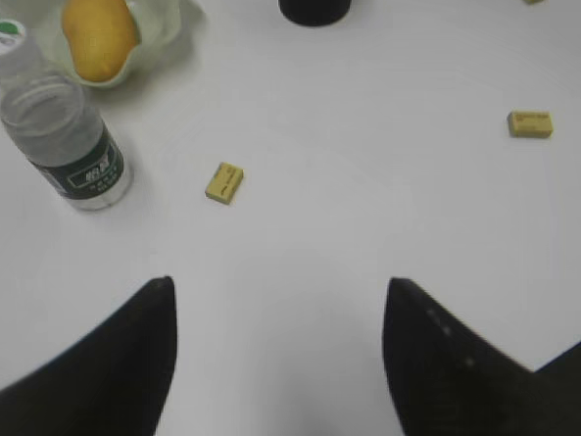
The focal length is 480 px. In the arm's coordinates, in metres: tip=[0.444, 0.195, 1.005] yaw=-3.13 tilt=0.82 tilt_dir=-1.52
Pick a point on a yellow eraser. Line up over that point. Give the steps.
Yellow eraser: pixel (222, 186)
Going straight down, the gripper lands at: (286, 383)
Error right in the picture ≈ -0.051 m
Error up in the picture ≈ 0.151 m
Picture right, in the arm's axes = (cos(yaw), sin(yaw)) = (cos(-3.13), sin(-3.13)) = (-1.000, -0.012)
Picture up, in the arm's axes = (-sin(yaw), cos(yaw)) = (0.012, -1.000)
Move = error right × picture right + error up × picture up = -0.051 × (-1.000, -0.012) + 0.151 × (0.012, -1.000) = (0.053, -0.150) m
New position = tip + move = (0.444, 0.195) + (0.053, -0.150) = (0.497, 0.045) m
Distance to move = √(0.053² + (-0.150)²) = 0.159 m
Lined up to begin with (within 0.02 m)? 0.159 ≥ 0.02, so no
